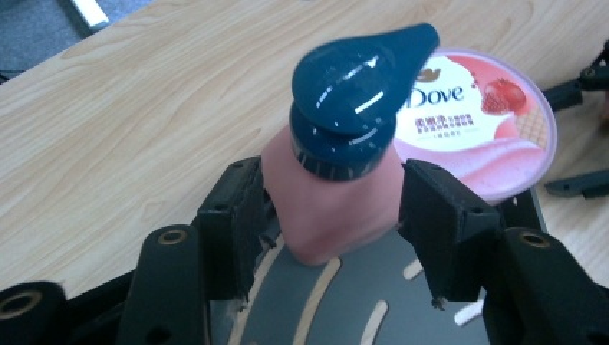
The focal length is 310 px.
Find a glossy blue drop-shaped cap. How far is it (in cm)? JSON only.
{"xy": [356, 75], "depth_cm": 9.6}
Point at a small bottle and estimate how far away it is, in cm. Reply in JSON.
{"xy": [332, 173], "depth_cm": 11.2}
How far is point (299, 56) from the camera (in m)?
0.283
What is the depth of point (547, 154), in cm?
16.3
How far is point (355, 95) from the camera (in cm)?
9.6
